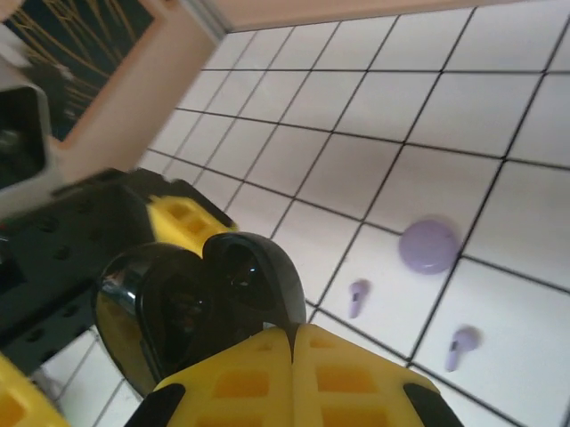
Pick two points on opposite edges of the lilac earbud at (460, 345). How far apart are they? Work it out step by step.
Physical span: about 3.3 cm
Endpoints: (446, 360), (476, 330)
Span in pixels = sqrt((476 - 446)^2 + (360 - 330)^2) = 42 px
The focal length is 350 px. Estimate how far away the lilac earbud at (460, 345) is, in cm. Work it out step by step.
Depth = focal length * physical span / span in pixels = 350 * 3.3 / 42 = 27.5 cm
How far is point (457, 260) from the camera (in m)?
0.301
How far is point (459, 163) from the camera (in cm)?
34.0
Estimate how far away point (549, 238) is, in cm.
27.2
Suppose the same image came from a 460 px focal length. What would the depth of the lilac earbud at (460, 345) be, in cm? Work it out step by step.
Depth = focal length * physical span / span in pixels = 460 * 3.3 / 42 = 36.1 cm
